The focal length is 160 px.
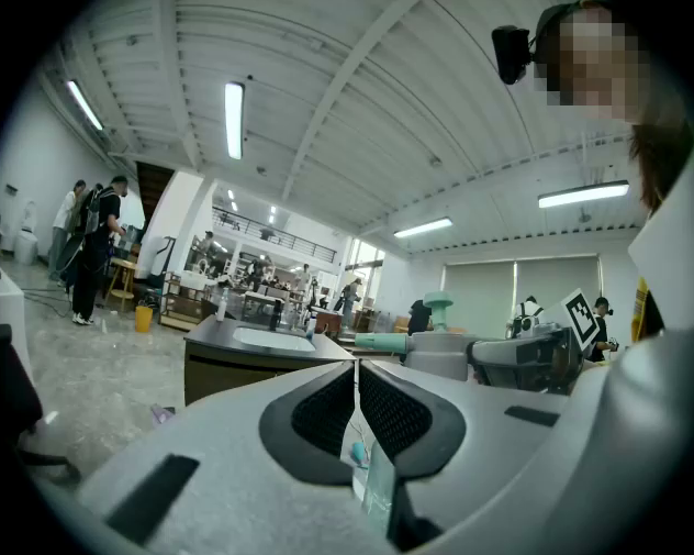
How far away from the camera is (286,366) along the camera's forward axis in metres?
0.662

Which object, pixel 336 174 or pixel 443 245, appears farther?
pixel 443 245

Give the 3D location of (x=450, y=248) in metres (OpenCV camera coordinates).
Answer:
(2.592, -0.723, 3.725)

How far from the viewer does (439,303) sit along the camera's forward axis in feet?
0.585

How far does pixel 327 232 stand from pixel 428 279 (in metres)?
3.436

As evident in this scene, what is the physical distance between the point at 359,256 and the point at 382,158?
360.5 cm

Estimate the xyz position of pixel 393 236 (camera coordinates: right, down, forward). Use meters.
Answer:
(1.177, -1.032, 4.048)

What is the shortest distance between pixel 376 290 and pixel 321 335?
389.4 centimetres

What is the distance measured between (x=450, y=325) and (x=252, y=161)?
532.4 centimetres

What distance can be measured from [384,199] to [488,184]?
5.347 ft

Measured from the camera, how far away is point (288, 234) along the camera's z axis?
509.0 cm

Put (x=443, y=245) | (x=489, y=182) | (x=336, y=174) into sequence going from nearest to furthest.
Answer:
(x=489, y=182)
(x=336, y=174)
(x=443, y=245)

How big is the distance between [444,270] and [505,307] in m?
1.720

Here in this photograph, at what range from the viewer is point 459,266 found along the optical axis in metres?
3.618

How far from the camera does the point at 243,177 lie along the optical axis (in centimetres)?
267.0

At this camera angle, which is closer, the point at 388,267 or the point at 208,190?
the point at 208,190

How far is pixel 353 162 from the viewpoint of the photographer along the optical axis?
2.032 metres

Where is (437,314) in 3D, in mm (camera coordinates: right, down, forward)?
(105, 43, 176)

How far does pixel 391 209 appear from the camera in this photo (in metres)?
2.955

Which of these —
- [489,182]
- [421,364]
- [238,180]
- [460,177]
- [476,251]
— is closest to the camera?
[421,364]

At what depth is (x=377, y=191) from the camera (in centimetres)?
255.9

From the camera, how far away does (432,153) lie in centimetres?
153.8

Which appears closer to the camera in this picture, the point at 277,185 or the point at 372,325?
the point at 277,185
